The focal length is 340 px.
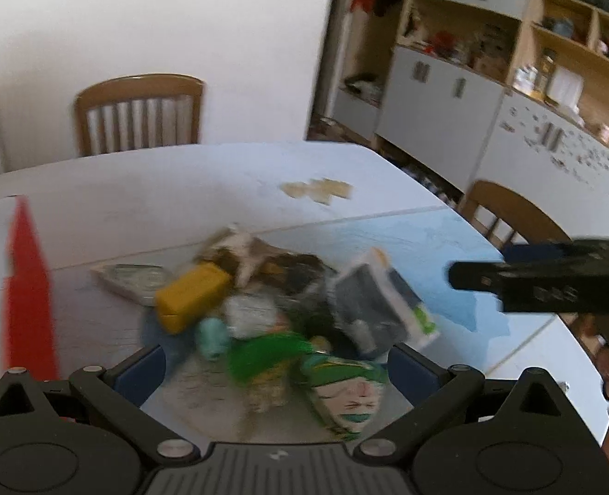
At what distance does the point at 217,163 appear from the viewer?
57.1 cm

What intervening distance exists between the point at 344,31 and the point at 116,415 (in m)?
3.297

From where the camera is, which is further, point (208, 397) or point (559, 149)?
point (559, 149)

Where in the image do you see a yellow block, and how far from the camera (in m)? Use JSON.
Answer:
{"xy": [193, 295], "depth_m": 0.297}

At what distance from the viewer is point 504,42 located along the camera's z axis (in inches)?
70.67

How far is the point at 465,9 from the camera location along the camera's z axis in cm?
180.6

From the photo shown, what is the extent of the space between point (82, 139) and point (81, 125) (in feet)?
0.171

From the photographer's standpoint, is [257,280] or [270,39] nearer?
[257,280]

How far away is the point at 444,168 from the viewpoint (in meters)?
2.240

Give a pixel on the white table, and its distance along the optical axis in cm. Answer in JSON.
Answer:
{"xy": [188, 186], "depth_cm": 50.2}

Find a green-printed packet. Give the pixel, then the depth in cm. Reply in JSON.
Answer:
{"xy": [345, 390], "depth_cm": 23.9}

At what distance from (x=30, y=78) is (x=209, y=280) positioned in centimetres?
111.5

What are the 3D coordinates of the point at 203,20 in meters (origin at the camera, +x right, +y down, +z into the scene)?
(-0.336, -0.807, 0.992)

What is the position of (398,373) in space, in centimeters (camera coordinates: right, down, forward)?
(3.6, 4.7, 12.0)

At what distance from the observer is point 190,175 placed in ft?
1.722

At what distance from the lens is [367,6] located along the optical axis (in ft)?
8.325

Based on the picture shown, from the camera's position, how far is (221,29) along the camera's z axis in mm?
1047

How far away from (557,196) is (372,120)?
1.668 meters

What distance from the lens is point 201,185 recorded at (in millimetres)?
508

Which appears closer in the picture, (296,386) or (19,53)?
(296,386)
